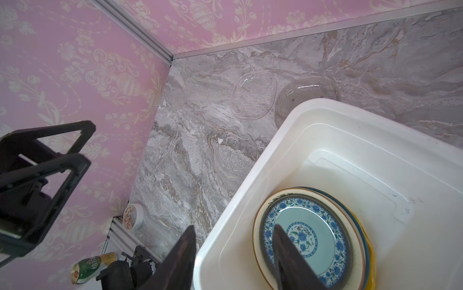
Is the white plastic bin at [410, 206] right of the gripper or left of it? right
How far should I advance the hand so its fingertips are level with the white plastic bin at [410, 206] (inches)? 5.7 in
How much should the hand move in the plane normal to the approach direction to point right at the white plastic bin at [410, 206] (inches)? 12.1 in right, 5.1 in down
